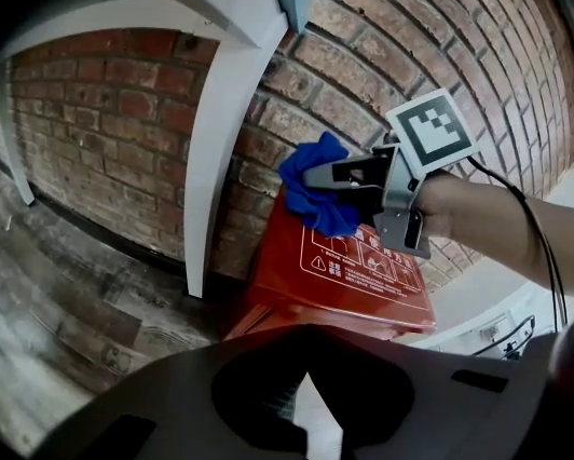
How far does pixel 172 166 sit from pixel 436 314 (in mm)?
1104

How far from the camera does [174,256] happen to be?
0.516 meters

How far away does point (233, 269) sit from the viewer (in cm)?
53.1

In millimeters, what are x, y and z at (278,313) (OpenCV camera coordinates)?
(-12, 101, 183)

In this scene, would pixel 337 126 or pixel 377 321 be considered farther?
pixel 337 126

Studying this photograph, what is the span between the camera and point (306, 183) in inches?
7.88

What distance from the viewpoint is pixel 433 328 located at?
0.197 meters

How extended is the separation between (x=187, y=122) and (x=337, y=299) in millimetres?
366

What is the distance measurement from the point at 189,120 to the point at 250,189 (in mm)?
175

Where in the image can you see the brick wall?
[448,68]

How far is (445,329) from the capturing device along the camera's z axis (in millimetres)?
457

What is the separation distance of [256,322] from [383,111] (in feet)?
1.277

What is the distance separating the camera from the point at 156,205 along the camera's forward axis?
1.241 ft

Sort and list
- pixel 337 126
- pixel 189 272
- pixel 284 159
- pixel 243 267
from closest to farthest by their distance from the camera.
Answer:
pixel 337 126 → pixel 284 159 → pixel 189 272 → pixel 243 267

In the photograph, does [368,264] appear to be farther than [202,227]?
No

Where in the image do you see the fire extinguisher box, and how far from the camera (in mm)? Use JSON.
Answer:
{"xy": [341, 285], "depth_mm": 168}

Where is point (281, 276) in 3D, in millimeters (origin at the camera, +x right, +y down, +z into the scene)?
(-6, 42, 143)

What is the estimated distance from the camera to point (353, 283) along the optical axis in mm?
179

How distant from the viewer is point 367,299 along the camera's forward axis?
0.568 feet
